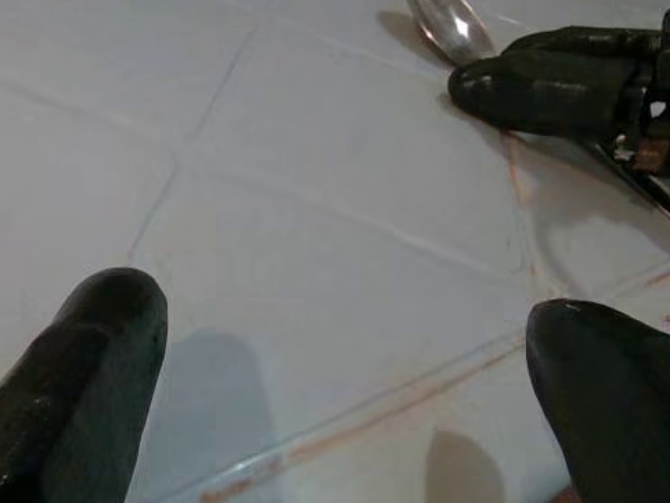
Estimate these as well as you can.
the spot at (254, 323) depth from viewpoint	14 cm
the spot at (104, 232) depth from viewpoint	15 cm
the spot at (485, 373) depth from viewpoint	15 cm
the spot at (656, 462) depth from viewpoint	7 cm
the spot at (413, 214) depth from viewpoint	19 cm
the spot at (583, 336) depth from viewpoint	9 cm
